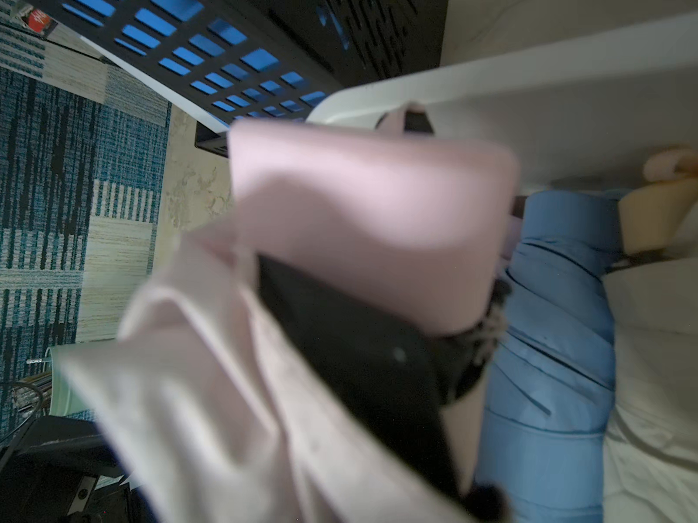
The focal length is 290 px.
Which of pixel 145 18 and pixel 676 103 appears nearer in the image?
pixel 676 103

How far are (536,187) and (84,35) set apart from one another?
25.4cm

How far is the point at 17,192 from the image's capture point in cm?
55.6

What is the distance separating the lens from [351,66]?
0.561 ft

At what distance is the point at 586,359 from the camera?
0.12 metres

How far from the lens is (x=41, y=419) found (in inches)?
7.78

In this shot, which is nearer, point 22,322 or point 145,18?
point 145,18

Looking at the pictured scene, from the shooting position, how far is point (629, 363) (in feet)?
0.35

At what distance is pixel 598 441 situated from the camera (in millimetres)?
114

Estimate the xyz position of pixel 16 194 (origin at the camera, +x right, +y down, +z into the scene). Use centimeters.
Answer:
(-59.3, -11.2, 55.5)

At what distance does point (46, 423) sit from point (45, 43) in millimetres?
671

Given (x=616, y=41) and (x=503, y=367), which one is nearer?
(x=616, y=41)

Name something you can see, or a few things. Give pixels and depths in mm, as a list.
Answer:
- blue folded umbrella [553,317]: 123 mm

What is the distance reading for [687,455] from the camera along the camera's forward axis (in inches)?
3.38

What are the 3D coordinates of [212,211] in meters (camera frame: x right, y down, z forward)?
(-0.229, -0.079, 0.507)

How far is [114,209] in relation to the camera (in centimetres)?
65.9

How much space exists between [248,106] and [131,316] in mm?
195

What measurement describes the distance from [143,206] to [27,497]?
2.091ft
